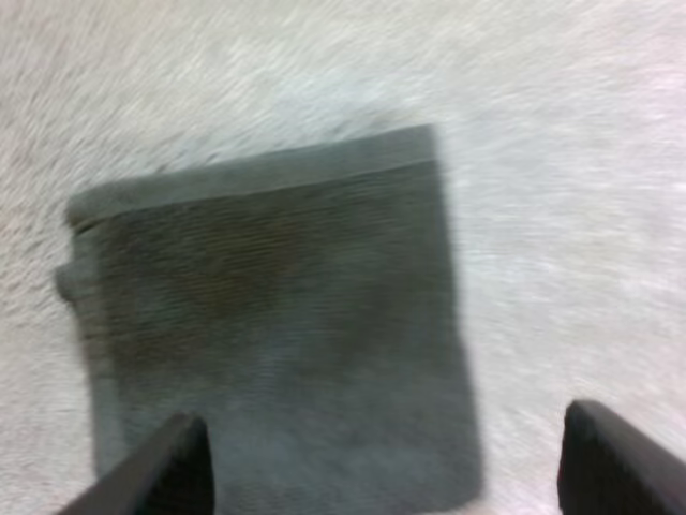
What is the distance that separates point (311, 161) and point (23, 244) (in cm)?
11.9

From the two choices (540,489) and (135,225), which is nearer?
(135,225)

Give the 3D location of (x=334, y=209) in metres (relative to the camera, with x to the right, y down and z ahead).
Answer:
(-0.008, -0.022, 0.243)

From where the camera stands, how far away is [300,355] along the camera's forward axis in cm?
25.3

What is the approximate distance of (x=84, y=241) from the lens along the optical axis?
25.1cm

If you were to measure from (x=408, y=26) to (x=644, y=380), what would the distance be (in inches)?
6.93

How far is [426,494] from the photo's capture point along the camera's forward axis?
265 mm

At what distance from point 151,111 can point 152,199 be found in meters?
0.038

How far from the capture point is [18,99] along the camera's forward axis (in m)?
0.254

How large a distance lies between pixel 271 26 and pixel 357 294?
11.0 cm

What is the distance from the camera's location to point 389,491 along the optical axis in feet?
0.851

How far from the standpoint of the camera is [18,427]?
0.265 meters

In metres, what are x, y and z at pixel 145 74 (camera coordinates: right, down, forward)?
(-0.082, -0.076, 0.256)

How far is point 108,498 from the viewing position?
7.6 centimetres

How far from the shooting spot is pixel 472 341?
27.3 cm

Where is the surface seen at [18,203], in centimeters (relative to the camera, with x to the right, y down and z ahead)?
(-13.3, -2.6, 25.8)

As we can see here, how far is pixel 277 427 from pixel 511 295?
0.110m

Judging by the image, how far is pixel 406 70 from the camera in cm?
26.1

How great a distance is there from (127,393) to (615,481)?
20.7 cm
